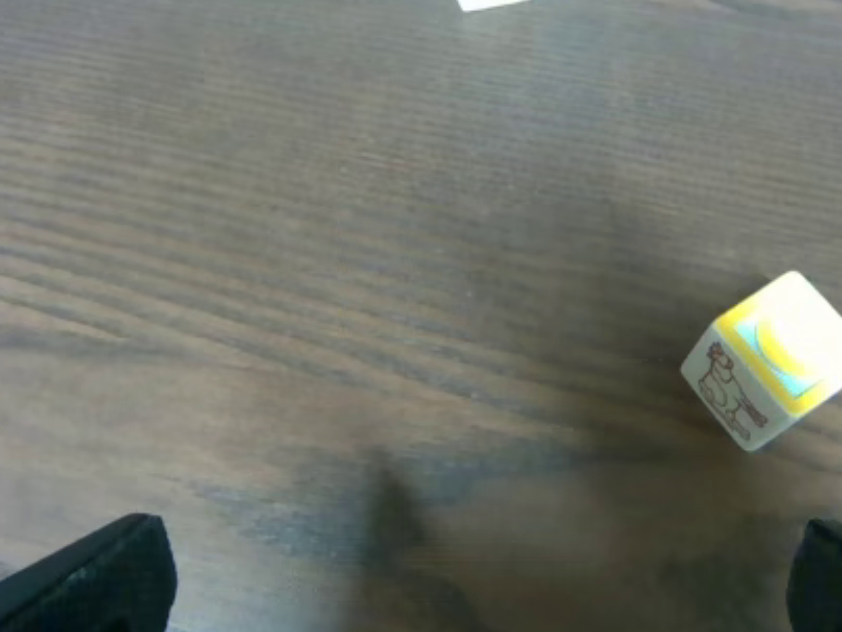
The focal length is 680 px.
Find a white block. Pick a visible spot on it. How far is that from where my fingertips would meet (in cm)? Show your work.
Where the fingertips would meet: at (468, 553), depth ≈ 9.5 cm
White block: at (778, 355), depth ≈ 16.3 cm
Forward = object depth - fingertip depth = 16.3 - 9.5 = 6.8 cm
Right of the fingertips ≈ 7.4 cm
Down from the fingertips ≈ -2.4 cm
Total distance = √(forward² + right² + down²) = √(6.8² + 7.4² + (-2.4)²) = 10.3 cm
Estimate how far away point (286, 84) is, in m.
0.243
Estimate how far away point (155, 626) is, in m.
0.093
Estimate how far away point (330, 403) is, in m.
0.190
